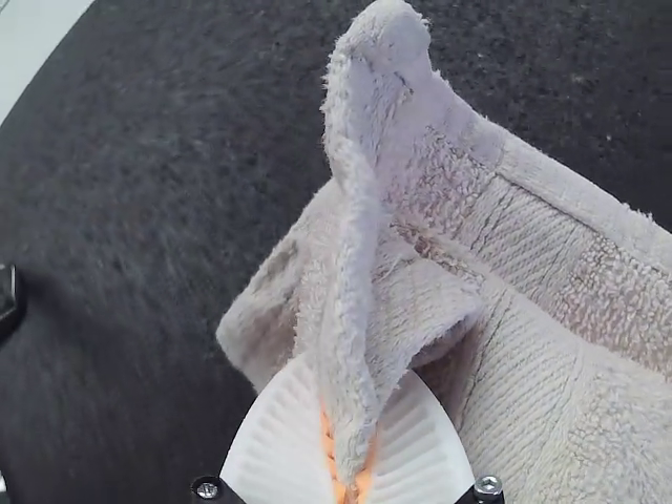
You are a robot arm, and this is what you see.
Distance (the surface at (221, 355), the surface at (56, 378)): 10 cm
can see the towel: yes
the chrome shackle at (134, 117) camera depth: chrome shackle not visible
